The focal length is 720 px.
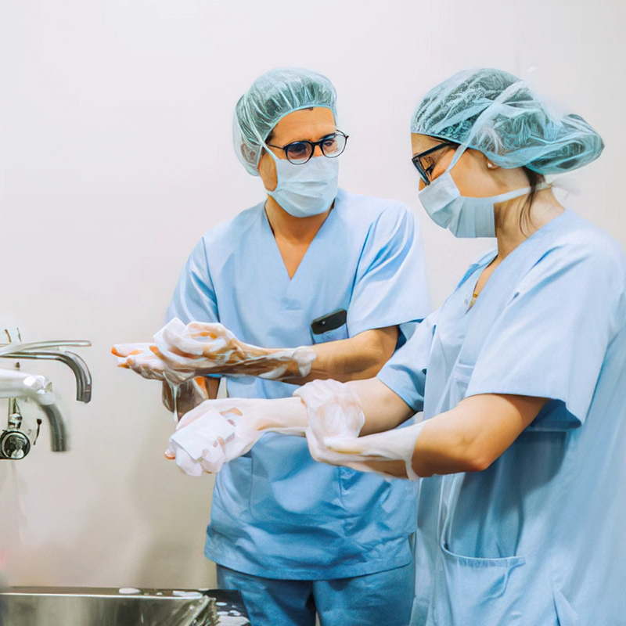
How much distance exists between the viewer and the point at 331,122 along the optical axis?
1.57m

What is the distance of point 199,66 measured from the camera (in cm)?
179

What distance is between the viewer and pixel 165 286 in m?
1.84

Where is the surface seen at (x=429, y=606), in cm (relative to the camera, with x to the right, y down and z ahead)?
(19, 47, 114)

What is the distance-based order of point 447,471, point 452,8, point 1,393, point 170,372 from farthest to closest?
1. point 452,8
2. point 170,372
3. point 1,393
4. point 447,471

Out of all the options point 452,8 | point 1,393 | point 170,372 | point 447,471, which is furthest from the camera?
point 452,8

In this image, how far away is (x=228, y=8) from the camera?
5.84ft

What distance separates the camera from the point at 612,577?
1054 mm

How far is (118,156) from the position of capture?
5.98 ft

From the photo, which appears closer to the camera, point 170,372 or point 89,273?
point 170,372

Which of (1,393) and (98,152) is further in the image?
(98,152)

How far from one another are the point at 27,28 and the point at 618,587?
1.79 metres

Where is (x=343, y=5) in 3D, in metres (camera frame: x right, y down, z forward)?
(0.07, -0.75, 1.76)

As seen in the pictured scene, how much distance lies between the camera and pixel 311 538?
1529 mm

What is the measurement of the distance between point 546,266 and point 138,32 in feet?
4.13

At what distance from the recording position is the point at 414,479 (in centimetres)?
106

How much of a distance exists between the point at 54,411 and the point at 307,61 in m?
1.04

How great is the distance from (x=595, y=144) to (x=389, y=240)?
1.91 ft

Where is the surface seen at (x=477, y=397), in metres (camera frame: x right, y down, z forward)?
(0.23, 0.12, 1.00)

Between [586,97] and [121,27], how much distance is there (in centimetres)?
117

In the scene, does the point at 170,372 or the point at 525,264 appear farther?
the point at 170,372

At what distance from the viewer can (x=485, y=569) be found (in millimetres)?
1032

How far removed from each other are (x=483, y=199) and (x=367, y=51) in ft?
2.64
